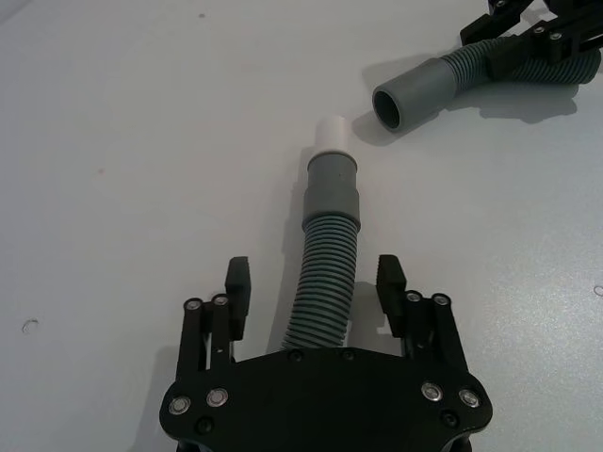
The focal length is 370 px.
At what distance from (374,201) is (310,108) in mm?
76

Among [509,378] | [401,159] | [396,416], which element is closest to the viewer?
[396,416]

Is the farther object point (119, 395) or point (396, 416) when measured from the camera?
point (119, 395)

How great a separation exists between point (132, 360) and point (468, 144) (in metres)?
0.200

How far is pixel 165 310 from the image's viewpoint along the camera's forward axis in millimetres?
166

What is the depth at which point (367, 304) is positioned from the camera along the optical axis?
15.8cm

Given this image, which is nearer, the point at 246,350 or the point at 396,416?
the point at 396,416

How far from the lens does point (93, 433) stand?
0.463 ft

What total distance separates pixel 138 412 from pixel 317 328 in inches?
3.10

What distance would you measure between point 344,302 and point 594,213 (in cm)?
13.6

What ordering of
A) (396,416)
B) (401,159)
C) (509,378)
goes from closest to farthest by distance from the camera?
1. (396,416)
2. (509,378)
3. (401,159)

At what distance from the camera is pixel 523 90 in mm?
238

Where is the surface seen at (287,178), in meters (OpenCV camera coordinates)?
(-0.007, -0.026, 0.197)

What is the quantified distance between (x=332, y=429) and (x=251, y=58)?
234 millimetres

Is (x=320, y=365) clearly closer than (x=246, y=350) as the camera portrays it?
Yes

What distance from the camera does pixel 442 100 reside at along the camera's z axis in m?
0.211

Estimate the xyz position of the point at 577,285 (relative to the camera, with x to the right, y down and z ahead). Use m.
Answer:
(0.118, 0.025, 0.156)

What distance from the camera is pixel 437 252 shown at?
0.168 m

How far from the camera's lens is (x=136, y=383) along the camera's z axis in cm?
15.1

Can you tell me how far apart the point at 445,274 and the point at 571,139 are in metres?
0.129

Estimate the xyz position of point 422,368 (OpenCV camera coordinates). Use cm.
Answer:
(3.3, 3.8, 10.0)

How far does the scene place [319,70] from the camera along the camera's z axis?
0.787 ft

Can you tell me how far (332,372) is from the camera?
0.097 meters
